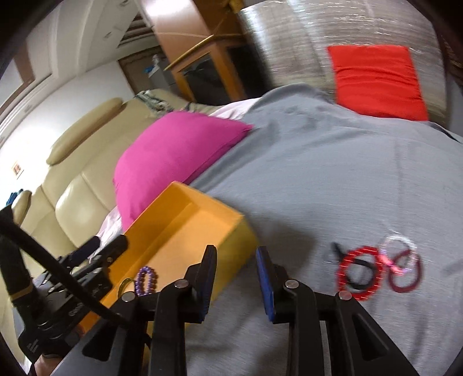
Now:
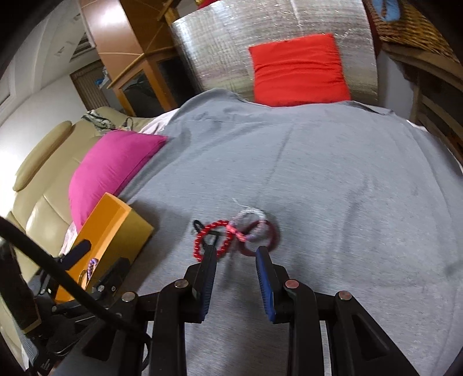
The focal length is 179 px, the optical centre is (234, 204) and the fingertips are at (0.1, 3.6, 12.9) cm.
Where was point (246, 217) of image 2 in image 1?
[392, 245]
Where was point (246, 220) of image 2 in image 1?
[392, 248]
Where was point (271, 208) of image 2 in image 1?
[414, 236]
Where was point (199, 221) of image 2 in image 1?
[338, 244]
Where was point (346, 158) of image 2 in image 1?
[452, 188]
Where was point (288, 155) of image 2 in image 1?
[408, 175]
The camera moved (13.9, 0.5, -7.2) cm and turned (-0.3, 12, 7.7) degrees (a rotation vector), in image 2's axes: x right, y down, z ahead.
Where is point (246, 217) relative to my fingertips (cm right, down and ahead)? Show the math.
Same point in image 1: (392, 245)
Lens distortion: too large to triangulate
Estimated depth ≈ 25.3 cm
Right of the camera = (x − centre x) × depth / focal length = (246 − 234) × 25.3 / 179 = 1.7 cm
Down from the camera = (y − centre y) × depth / focal length = (217 − 204) × 25.3 / 179 = 1.8 cm
From the fingertips = (right, down, depth) − fingertips = (1.7, 1.8, 25.3) − (0.1, 3.6, 12.9) = (1.6, -1.8, 12.4) cm
Between the fingers? no
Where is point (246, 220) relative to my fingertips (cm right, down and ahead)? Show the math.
Same point in image 1: (392, 248)
Lens distortion: too large to triangulate
Estimated depth ≈ 24.9 cm
Right of the camera = (x − centre x) × depth / focal length = (246 − 234) × 24.9 / 179 = 1.7 cm
Down from the camera = (y − centre y) × depth / focal length = (220 − 204) × 24.9 / 179 = 2.2 cm
From the fingertips = (right, down, depth) − fingertips = (1.7, 2.2, 24.9) − (0.1, 3.6, 12.9) = (1.6, -1.4, 12.0) cm
Between the fingers? no
